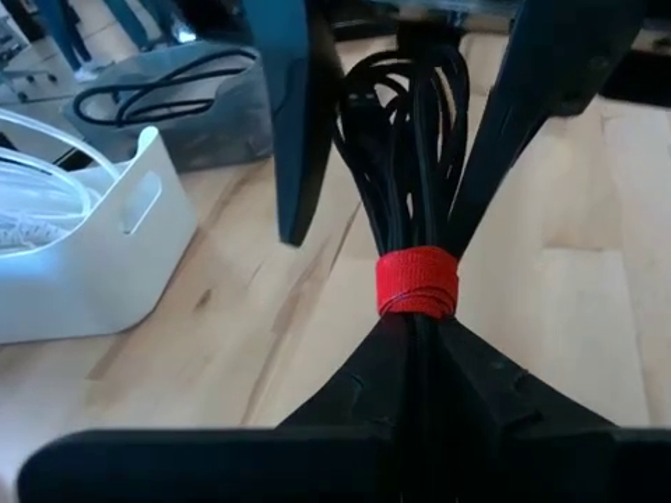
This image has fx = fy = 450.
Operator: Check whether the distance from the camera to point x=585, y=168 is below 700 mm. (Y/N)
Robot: Y
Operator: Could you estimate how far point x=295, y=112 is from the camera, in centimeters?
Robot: 13 cm
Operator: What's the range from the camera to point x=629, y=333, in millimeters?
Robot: 214 mm
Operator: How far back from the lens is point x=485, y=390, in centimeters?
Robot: 7 cm
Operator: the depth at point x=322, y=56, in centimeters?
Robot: 13 cm
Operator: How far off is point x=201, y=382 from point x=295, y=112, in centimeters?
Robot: 19 cm
